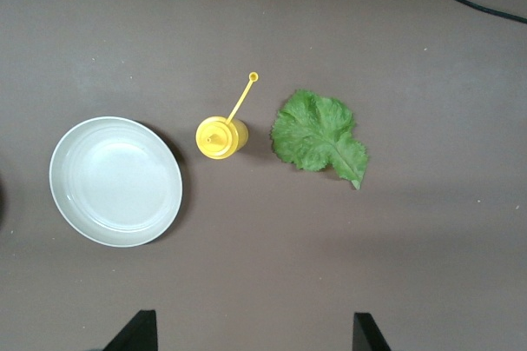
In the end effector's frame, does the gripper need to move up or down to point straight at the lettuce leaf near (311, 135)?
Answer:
To aim directly at the lettuce leaf near (311, 135), the end effector must shift, in its own frame, up.
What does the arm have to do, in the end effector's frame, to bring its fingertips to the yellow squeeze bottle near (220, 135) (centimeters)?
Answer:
Measured from the fingertips in gripper coordinates, the yellow squeeze bottle near (220, 135) lies 5.1cm left, 10.2cm up and 21.2cm forward.
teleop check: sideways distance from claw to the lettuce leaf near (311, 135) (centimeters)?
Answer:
6.0cm right to line up with the lettuce leaf near (311, 135).
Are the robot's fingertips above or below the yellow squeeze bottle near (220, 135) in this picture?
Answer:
The robot's fingertips appear below the yellow squeeze bottle near (220, 135) in the picture.
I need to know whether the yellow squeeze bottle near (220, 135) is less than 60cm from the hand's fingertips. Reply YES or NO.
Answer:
YES
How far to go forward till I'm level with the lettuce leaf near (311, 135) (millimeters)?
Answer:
About 349mm along the axis.
